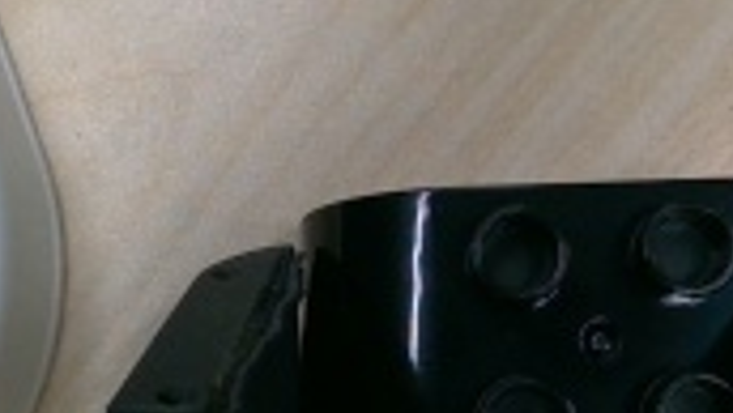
Now determine: the black block at 534,342 or pixel 402,151, which is farther from the camera? Answer: pixel 402,151
distance from camera to pixel 573,151 in meters? Round it. Answer: 0.11
From this vantage point, how far off is pixel 368,287 in meters? Round it. Answer: 0.08
